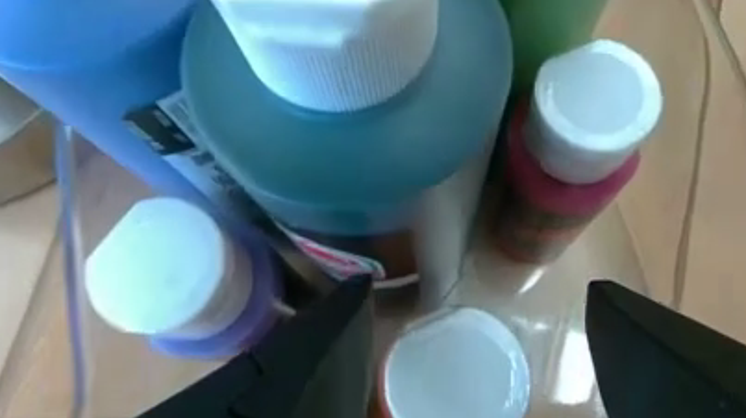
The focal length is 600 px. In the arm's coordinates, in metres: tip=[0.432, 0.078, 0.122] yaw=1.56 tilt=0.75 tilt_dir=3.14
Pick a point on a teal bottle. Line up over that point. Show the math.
Teal bottle: pixel (339, 100)
Where the gripper would land: (480, 307)
Gap right in the picture ≈ -0.020 m
Gap up in the picture ≈ 0.016 m
Picture right, in the arm's axes = (cos(yaw), sin(yaw)) = (cos(1.56), sin(1.56)) = (0.011, 1.000)
Picture up, in the arm's axes = (-sin(yaw), cos(yaw)) = (-1.000, 0.011)
Move = gap right × picture right + gap up × picture up = -0.020 × (0.011, 1.000) + 0.016 × (-1.000, 0.011) = (-0.016, -0.020) m
Goal = tip + move = (0.432, 0.078) + (-0.016, -0.020) = (0.416, 0.058) m
Distance to move = √((-0.016)² + (-0.020)²) = 0.026 m
Lined up already (within 0.02 m)? 0.026 ≥ 0.02, so no
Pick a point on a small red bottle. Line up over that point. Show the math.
Small red bottle: pixel (572, 163)
Where the gripper would land: (480, 307)
Gap right in the picture ≈ 0.022 m
Gap up in the picture ≈ 0.033 m
Picture right, in the arm's axes = (cos(yaw), sin(yaw)) = (cos(1.56), sin(1.56)) = (0.011, 1.000)
Picture up, in the arm's axes = (-sin(yaw), cos(yaw)) = (-1.000, 0.011)
Move = gap right × picture right + gap up × picture up = 0.022 × (0.011, 1.000) + 0.033 × (-1.000, 0.011) = (-0.033, 0.022) m
Goal = tip + move = (0.432, 0.078) + (-0.033, 0.022) = (0.399, 0.100) m
Distance to move = √((-0.033)² + 0.022²) = 0.040 m
Lined up already (within 0.02 m)? 0.040 ≥ 0.02, so no
